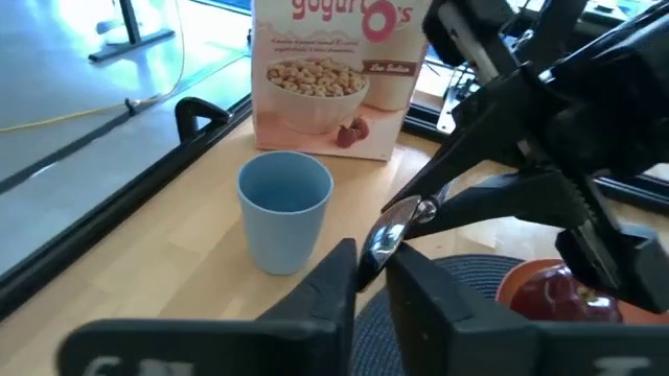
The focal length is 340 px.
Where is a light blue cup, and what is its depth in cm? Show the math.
Location: (284, 179)
Edge pixels: (285, 151), (285, 274)
Size in pixels = 274 - 151 = 123 px
Actual size ≈ 11.5 cm
Depth = focal length × actual size / size in pixels = 340 × 11.5 / 123 = 31.8 cm
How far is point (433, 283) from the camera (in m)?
0.07
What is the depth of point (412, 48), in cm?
39.3
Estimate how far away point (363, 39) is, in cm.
38.2
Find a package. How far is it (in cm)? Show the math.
Location: (338, 56)
Edge pixels: (252, 79), (416, 79)
Size in pixels = 416 - 252 = 164 px
Actual size ≈ 20.0 cm
Depth = focal length × actual size / size in pixels = 340 × 20.0 / 164 = 41.5 cm
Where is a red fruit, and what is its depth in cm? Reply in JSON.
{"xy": [554, 298], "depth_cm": 25.9}
